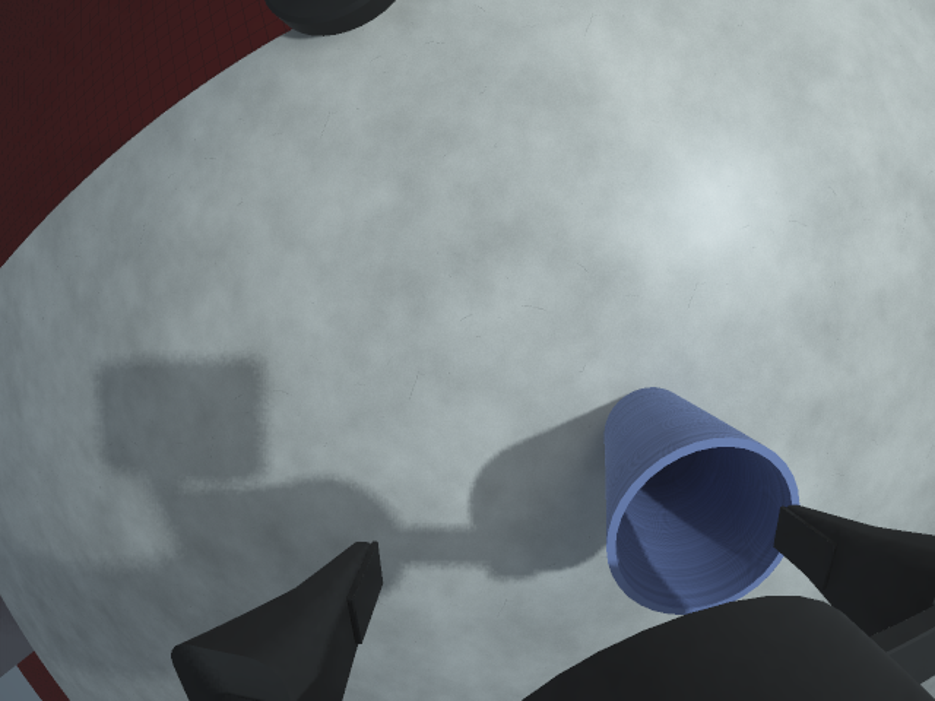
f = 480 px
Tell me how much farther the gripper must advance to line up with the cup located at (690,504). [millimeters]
87 mm

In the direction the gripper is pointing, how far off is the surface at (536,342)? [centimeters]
13.4 cm

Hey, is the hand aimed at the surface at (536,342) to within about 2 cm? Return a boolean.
false

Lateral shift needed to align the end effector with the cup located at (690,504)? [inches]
right by 2.7 in

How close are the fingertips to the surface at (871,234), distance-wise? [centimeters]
24.2 cm

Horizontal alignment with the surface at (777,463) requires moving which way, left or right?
right

